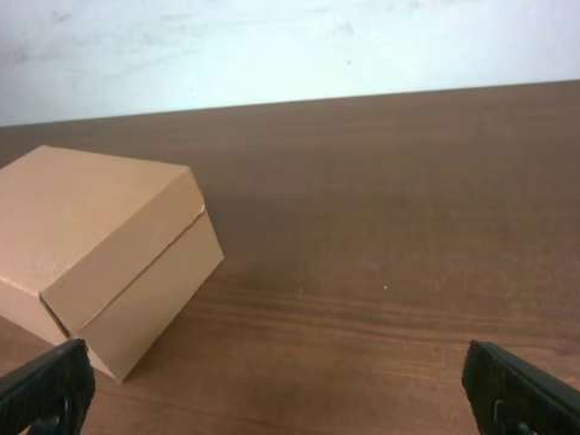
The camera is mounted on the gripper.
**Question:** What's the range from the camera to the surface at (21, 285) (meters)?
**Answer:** About 0.22 meters.

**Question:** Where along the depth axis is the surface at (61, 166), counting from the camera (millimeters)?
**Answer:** Somewhere near 335 millimeters.

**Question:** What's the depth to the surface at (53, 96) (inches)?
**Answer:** Depth: 28 inches.

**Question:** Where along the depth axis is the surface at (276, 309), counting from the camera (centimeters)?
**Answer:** It's about 31 centimeters away.

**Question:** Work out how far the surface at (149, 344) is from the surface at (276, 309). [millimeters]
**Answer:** My estimate is 100 millimeters.

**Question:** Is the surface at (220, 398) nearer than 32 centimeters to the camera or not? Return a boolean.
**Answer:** True

